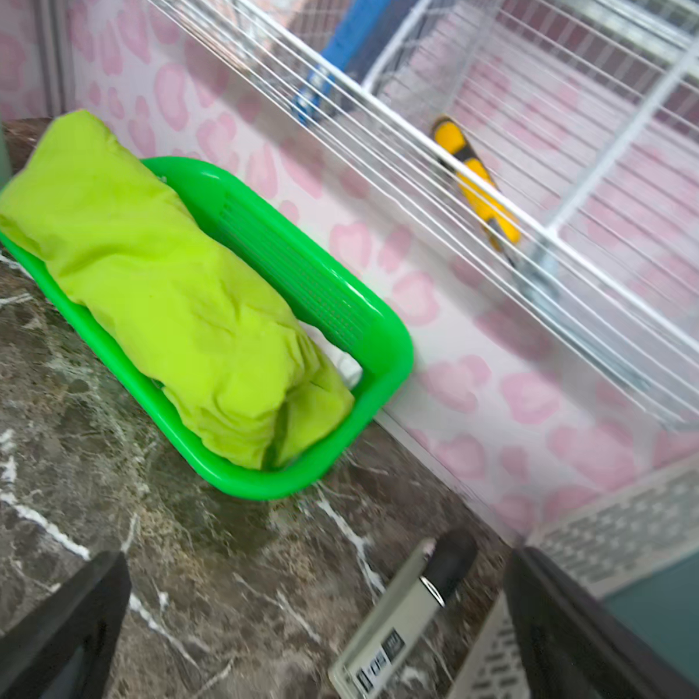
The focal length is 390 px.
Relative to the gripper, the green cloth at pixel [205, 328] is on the left.
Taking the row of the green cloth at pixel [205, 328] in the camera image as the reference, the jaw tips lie below it.
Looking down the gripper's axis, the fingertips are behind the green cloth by 18.1 cm.
